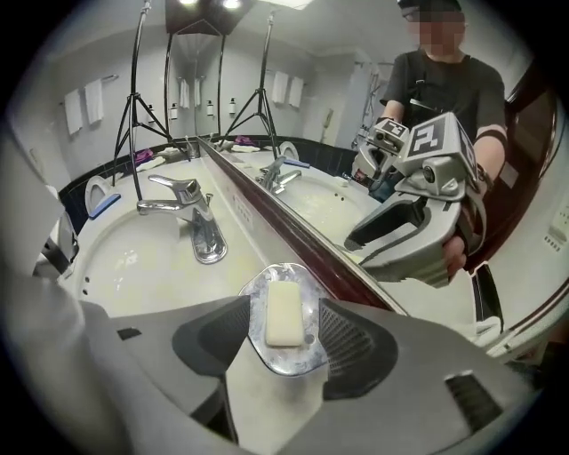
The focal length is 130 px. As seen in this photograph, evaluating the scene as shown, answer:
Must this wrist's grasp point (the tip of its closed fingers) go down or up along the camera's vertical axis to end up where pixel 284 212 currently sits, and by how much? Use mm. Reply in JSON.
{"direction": "up", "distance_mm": 73}

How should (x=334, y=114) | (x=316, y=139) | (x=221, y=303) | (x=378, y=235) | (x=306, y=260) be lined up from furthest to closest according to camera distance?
(x=316, y=139) → (x=334, y=114) → (x=378, y=235) → (x=306, y=260) → (x=221, y=303)

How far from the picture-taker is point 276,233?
0.173m

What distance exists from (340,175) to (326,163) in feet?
1.275

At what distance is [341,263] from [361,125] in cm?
224.9

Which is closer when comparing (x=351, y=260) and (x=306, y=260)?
(x=351, y=260)

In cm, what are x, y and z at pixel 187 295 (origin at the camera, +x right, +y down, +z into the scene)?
(-16.3, 10.8, 17.8)

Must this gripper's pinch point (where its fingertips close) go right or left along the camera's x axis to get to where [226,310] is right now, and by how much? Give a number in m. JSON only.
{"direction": "left", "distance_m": 0.034}

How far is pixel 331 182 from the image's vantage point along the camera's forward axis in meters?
0.656

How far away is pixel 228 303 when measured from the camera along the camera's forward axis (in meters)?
0.089

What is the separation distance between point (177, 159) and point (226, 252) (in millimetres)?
1011

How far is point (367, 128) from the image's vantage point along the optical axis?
1.464m

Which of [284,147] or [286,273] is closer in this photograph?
[286,273]

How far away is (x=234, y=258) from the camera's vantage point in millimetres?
248

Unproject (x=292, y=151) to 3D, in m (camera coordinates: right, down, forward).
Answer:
(0.071, -0.955, 1.496)

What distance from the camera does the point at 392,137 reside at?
22.6cm

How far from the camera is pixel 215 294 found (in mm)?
191

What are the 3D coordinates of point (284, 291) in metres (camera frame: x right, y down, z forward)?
(-0.001, 0.062, 0.127)

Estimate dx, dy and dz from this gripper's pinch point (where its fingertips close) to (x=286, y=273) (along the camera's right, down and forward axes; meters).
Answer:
(0.008, -0.005, 0.037)

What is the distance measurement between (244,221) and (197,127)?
150.7cm

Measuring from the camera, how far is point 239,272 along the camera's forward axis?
22.8 centimetres

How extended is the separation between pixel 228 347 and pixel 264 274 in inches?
3.17

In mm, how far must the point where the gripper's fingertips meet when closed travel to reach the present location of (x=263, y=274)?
41

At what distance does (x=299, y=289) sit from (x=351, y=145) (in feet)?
7.082

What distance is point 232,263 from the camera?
9.42 inches

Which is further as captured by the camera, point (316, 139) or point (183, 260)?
point (316, 139)

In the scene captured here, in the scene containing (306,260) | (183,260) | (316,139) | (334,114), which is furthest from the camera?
(316,139)
